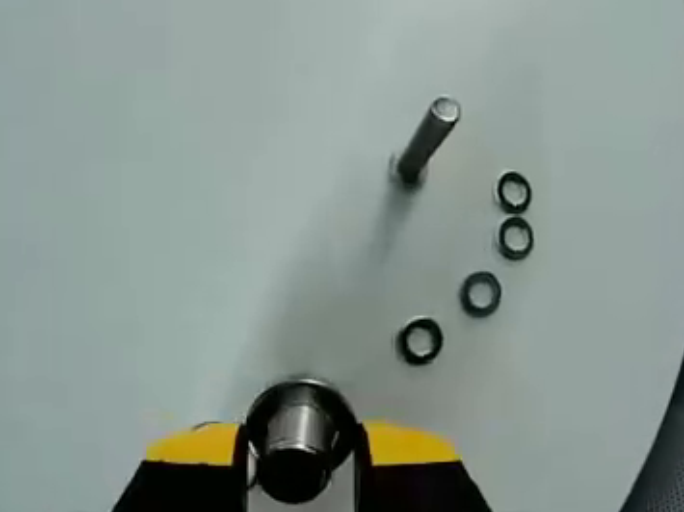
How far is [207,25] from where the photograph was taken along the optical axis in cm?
17.5

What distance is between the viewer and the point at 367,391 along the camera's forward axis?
0.163 metres

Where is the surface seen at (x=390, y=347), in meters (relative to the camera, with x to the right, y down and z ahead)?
(0.020, 0.038, 0.165)

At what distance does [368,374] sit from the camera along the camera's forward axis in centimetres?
16.3

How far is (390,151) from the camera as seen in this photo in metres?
0.173

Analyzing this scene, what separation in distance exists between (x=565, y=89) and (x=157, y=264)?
0.223m

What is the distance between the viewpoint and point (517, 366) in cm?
16.8

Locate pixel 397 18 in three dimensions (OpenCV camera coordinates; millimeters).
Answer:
(32, -120, 182)

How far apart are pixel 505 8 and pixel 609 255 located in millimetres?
144

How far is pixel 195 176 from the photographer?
167 millimetres

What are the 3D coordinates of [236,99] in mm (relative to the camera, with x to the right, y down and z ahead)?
(-47, -72, 172)

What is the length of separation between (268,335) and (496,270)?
0.101 meters

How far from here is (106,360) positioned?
156 mm

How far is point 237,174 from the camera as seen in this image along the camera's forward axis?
0.168m

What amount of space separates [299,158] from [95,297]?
111mm

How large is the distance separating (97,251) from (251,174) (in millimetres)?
79

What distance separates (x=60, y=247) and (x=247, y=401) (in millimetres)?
114

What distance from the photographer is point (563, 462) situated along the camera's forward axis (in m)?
0.164
